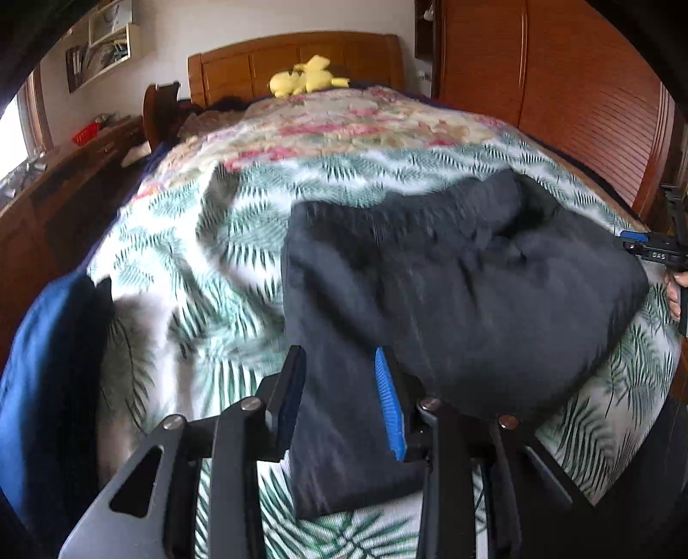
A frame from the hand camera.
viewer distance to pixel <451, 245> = 29.2 cm.
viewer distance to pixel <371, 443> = 14.0 cm.
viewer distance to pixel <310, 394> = 16.5 cm.
